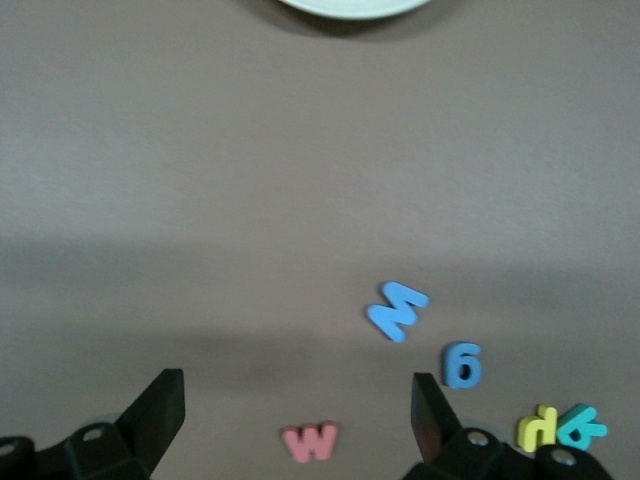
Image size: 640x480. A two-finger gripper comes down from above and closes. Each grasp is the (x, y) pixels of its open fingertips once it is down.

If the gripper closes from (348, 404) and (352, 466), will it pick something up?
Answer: No

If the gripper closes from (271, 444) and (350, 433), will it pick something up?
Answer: Yes

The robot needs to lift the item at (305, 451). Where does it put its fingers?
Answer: [[309, 407], [311, 469]]

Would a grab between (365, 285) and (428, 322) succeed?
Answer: Yes

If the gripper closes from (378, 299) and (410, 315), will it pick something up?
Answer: No

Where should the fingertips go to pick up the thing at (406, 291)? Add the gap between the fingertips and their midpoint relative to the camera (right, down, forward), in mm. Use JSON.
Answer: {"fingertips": [[363, 286], [424, 328]], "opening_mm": 54, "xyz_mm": [50, 45, 275]}

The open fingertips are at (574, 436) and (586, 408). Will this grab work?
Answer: No

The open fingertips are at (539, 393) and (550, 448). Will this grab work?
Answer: Yes

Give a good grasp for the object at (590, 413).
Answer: [[508, 428], [610, 437]]

